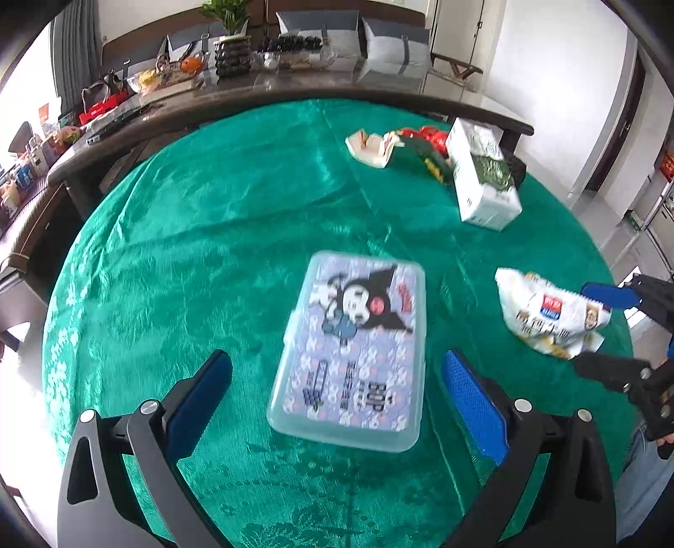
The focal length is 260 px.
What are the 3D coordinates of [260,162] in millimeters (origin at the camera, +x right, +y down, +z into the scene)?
(-79, -125, 241)

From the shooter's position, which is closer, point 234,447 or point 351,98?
point 234,447

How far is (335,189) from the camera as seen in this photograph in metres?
0.216

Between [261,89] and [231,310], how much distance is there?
425 mm

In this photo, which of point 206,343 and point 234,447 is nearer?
point 234,447

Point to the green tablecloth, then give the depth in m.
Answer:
(189,253), 0.164 m

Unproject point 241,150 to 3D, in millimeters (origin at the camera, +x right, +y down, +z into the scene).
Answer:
(-111, -153, 258)

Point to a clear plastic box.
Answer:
(345, 350)

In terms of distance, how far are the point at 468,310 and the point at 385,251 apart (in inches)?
2.72

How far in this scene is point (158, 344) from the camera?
4.86 inches

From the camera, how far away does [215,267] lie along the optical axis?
159mm

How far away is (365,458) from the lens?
0.100 m

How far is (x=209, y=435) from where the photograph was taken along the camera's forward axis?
3.92 inches

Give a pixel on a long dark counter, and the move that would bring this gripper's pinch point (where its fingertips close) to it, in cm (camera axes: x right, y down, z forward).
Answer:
(295, 83), offset (-8.1, -42.4, 26.1)

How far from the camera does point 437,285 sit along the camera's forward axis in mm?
162

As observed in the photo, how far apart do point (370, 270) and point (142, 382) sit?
5.56 inches

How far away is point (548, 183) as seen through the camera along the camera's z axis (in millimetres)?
1417

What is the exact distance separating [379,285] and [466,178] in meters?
0.159

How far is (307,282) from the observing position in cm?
11.3

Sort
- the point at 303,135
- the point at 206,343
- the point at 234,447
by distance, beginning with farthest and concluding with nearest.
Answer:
the point at 303,135 → the point at 206,343 → the point at 234,447
